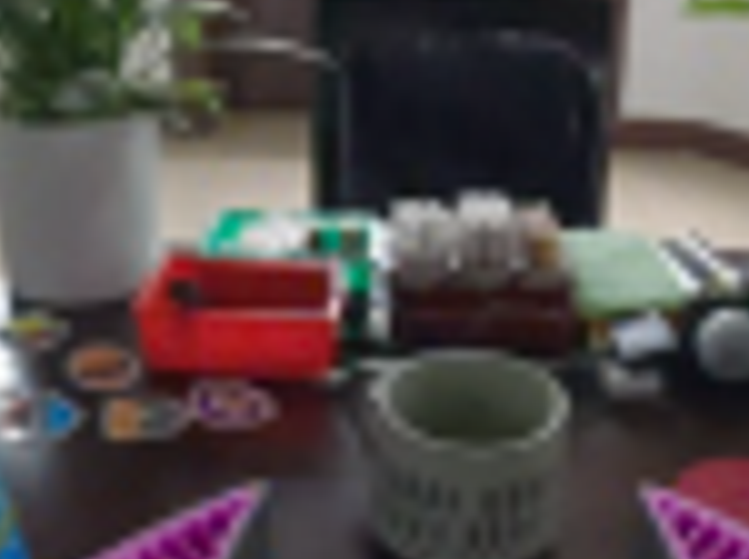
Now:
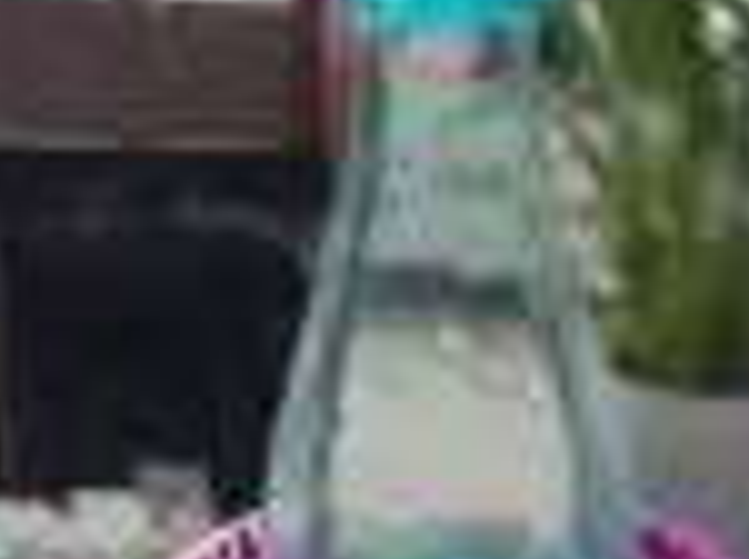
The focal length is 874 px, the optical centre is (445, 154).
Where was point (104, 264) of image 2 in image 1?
[439, 77]
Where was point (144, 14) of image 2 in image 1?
out of view
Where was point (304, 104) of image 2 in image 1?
out of view
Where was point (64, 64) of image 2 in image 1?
out of view
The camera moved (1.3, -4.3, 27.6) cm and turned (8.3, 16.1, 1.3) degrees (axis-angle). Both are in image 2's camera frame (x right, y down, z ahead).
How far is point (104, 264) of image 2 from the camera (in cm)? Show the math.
Match in image 1: (439, 77)
Lens distortion: too large to triangulate
Estimated depth ≈ 81.3 cm
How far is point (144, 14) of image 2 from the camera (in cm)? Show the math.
Match in image 1: out of view, so can't triangulate
Estimated depth ≈ 328.7 cm
